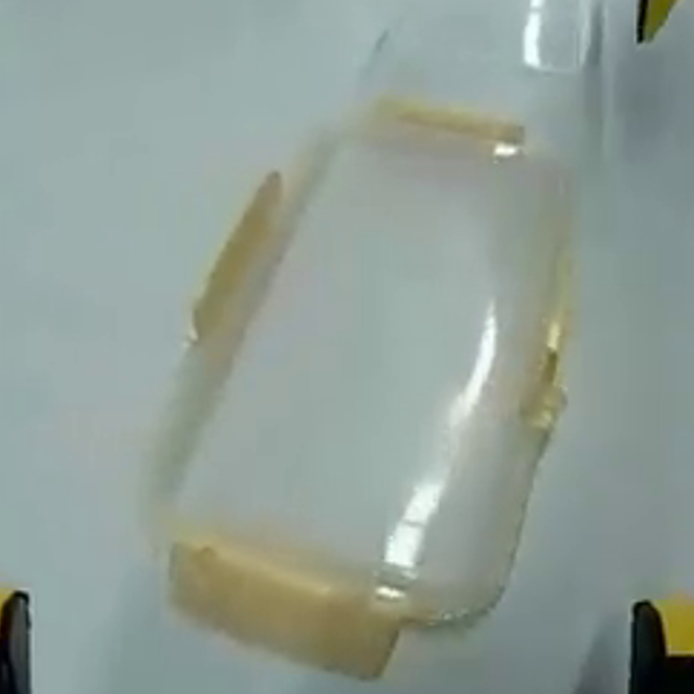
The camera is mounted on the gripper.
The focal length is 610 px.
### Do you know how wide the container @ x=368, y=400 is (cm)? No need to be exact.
approx. 12 centimetres

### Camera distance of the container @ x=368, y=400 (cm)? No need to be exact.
approx. 18 centimetres

